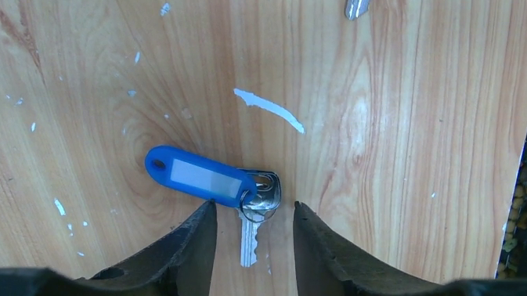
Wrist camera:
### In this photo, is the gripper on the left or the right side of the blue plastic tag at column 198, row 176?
right

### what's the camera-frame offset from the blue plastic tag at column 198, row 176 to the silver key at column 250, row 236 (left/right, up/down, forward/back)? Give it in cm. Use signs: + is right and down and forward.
[+2.1, +2.9, +2.2]

